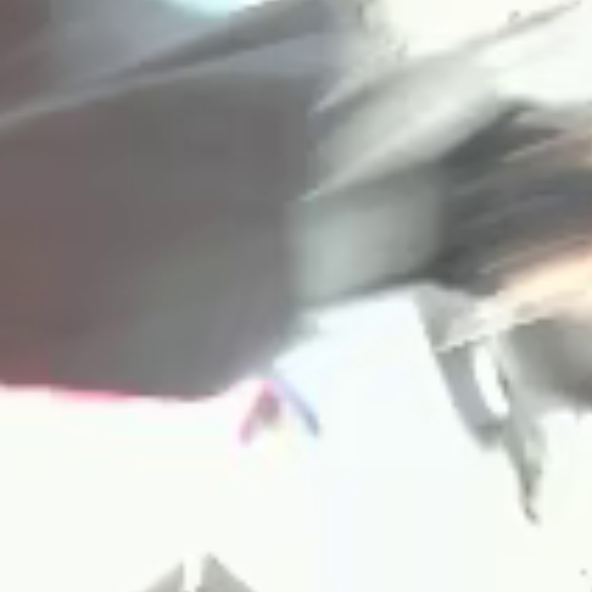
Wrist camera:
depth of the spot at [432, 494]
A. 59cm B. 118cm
B.
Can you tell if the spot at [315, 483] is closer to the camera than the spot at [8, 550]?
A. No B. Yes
A.
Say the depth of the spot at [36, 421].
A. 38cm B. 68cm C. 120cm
B.
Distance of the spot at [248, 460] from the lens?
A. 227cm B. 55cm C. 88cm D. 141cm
C.
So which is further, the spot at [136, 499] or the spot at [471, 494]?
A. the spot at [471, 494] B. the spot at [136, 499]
A.
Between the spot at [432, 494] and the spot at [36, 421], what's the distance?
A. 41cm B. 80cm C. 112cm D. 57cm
D.
